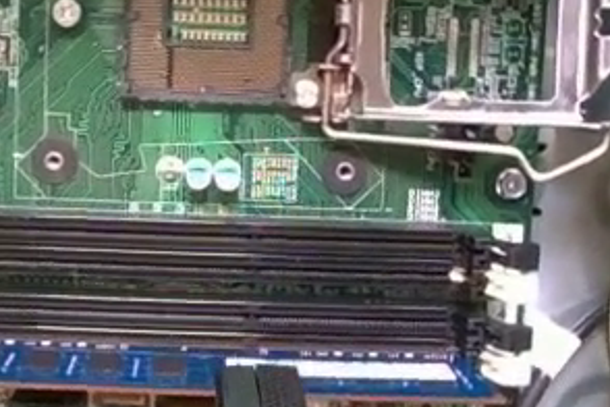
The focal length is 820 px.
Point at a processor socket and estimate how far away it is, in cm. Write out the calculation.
Location: (208, 32)
Opposite edges: (129, 17), (286, 21)
Span in the image = √((286 - 129)² + (21 - 17)²) = 157 px
Real span ≈ 4.0 cm
Depth = focal length × real span / span in the image = 820 × 4.0 / 157 = 20.9 cm
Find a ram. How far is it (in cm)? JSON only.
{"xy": [144, 364], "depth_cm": 19.8}
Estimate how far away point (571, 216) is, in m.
0.22
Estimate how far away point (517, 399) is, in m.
0.21
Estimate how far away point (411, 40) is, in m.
0.21
